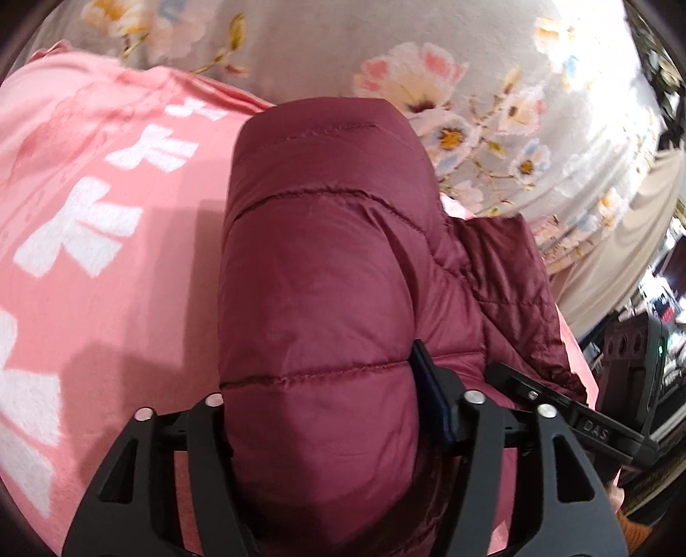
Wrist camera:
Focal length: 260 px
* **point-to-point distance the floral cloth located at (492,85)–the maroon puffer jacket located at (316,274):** 56.2 cm
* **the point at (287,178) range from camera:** 9.1 cm
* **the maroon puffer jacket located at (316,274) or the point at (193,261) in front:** The maroon puffer jacket located at (316,274)
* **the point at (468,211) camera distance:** 63.6 cm
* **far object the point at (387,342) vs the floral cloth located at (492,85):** The floral cloth located at (492,85)
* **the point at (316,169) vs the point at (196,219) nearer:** The point at (316,169)
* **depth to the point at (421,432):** 7.9 cm
